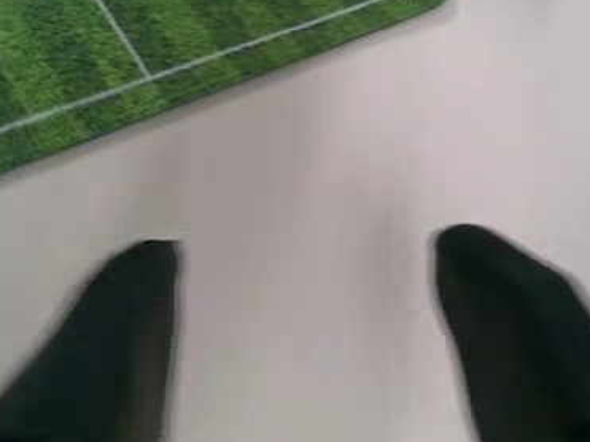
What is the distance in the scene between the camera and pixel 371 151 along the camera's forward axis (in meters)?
0.20

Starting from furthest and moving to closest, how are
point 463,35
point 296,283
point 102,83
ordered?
point 463,35
point 102,83
point 296,283

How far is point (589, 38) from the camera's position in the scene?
239 millimetres

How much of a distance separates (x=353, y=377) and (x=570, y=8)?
0.591 ft

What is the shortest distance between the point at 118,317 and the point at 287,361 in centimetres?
8.5

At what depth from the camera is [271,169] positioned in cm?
18.8

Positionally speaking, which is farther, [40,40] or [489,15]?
[489,15]

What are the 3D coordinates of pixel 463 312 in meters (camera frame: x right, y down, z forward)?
(0.025, 0.013, 0.093)

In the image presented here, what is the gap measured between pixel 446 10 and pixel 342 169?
0.09 metres

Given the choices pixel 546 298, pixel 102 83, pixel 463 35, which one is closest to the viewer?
pixel 546 298

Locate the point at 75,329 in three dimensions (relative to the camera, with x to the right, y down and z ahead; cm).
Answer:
(-2.6, 1.3, 7.4)

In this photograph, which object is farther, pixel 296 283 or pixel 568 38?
pixel 568 38

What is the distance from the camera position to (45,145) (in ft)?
0.60

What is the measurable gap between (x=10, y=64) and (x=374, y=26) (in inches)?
4.92

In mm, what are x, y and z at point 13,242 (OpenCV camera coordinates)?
(-75, 6, 165)

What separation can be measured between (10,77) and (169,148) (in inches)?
2.26

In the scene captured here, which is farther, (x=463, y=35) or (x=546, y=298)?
(x=463, y=35)

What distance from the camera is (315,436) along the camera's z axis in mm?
149

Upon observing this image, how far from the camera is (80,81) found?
197 mm

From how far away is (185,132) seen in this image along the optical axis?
0.19m

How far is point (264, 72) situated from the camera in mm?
208

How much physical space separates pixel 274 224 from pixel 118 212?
0.04 meters

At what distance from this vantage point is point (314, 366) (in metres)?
0.16
